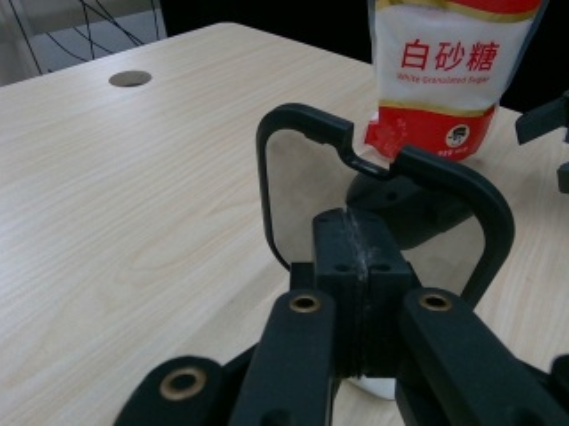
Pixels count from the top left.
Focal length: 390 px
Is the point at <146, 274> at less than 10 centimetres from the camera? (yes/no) No.
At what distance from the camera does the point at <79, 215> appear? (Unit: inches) 12.2 inches.
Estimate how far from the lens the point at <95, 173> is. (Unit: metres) 0.348 metres.
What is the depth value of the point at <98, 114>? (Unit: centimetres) 42.4 centimetres.
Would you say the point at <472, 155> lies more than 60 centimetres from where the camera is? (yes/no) No.
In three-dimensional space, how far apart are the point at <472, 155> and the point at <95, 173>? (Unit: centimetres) 35.7 centimetres.
